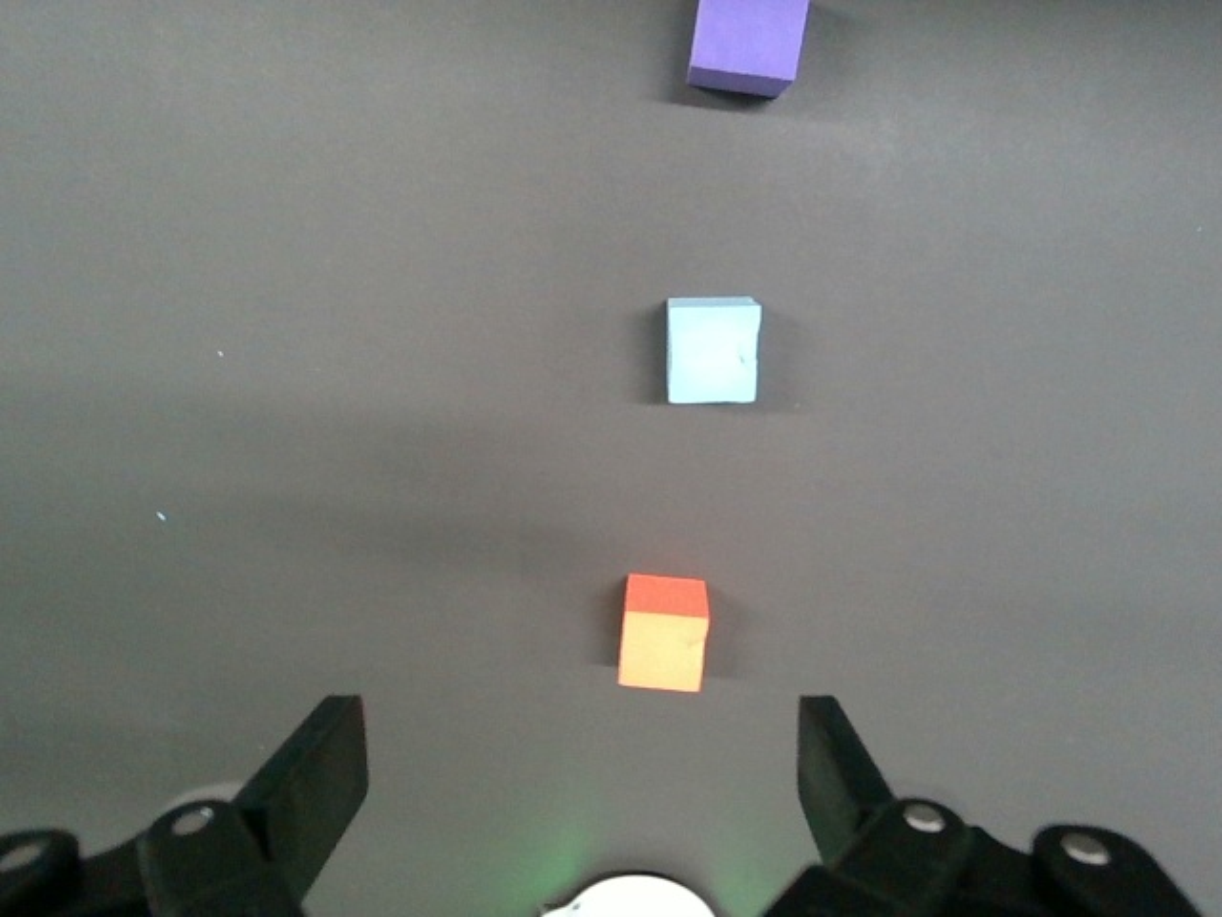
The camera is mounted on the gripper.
Tell me whether the orange block at (663, 639) needs to go down or up in the image to reach the light blue block at (711, 329). up
The purple block at (749, 39) doesn't move. Which direction in the frame, up or down, does the light blue block at (711, 329) have to travel to reach it? up
Is the light blue block at (711, 329) more than 10 cm in width? no
Is the orange block at (663, 639) narrow enough to be grasped by fingers that can open only to 10 cm? yes
